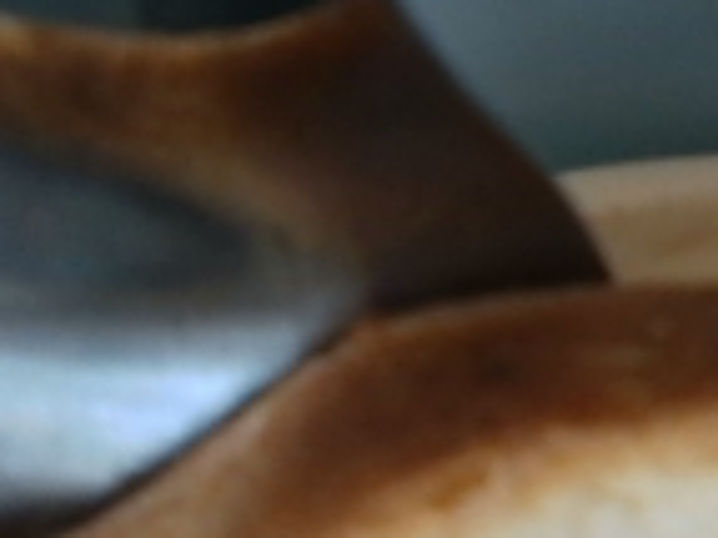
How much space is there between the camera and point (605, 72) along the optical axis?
6.17 inches

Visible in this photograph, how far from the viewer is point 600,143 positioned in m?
0.160

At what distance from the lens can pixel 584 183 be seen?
14.5cm

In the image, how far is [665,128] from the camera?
160 mm

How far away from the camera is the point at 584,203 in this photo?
0.473 ft

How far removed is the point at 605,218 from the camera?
0.145m
